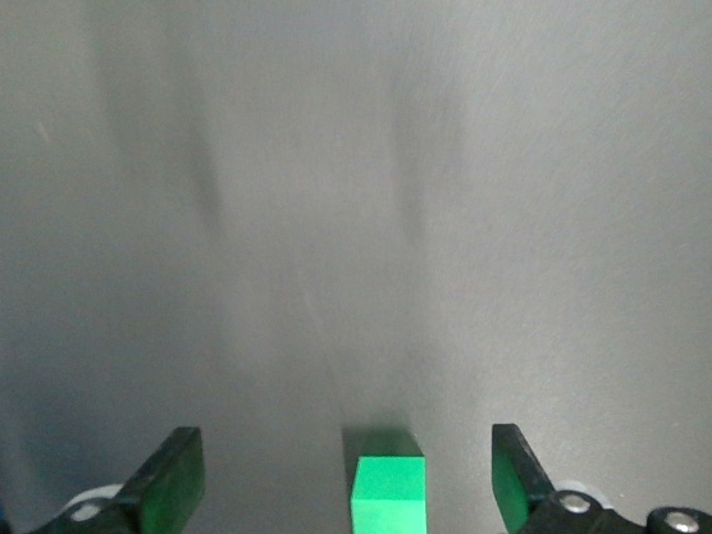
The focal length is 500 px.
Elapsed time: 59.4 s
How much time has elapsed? The elapsed time is 59.4 s.
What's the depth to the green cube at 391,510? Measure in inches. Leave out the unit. 8.9
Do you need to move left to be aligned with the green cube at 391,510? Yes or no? No
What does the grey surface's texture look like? It looks smooth and slightly shiny, with a fine grain and some darker smudgy streaks.
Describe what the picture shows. A green block sits on a grey, slightly shiny surface between two black gripper fingers at the bottom of the view.
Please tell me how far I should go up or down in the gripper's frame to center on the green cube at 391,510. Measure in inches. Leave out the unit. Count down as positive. +2.1
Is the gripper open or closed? The gripper is open.
